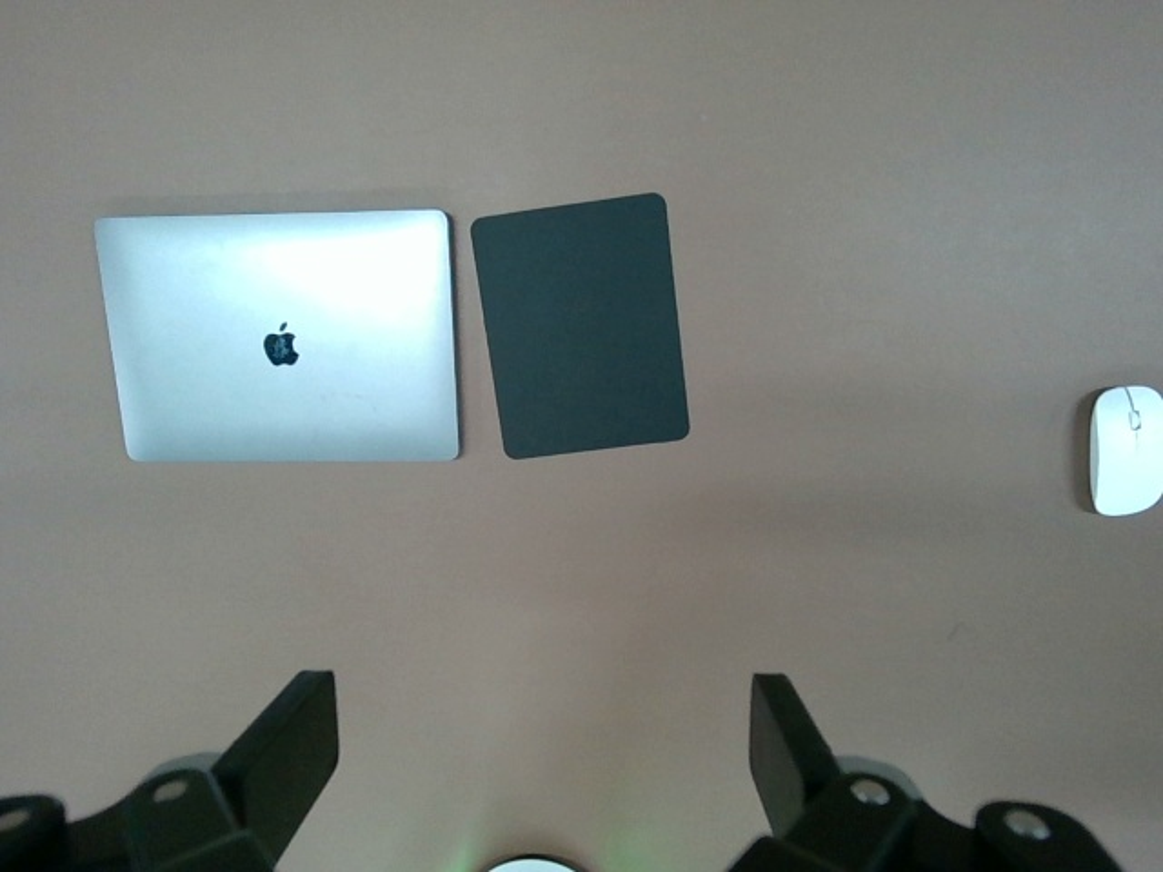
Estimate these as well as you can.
If the wrist rolled 180 degrees so the camera is upside down, would the laptop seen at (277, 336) show up to the left or right of the mouse?

right

Listing them left to right as the camera sees them, which should I name first, the laptop or the mouse?

the laptop

